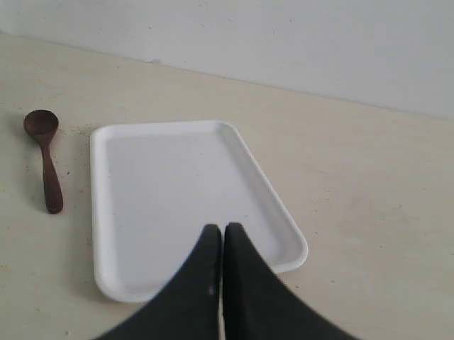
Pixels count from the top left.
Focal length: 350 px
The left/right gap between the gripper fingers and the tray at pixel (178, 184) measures 2.0in left.
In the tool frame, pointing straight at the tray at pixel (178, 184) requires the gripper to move down.
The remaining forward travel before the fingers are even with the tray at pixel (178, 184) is 10.6in.
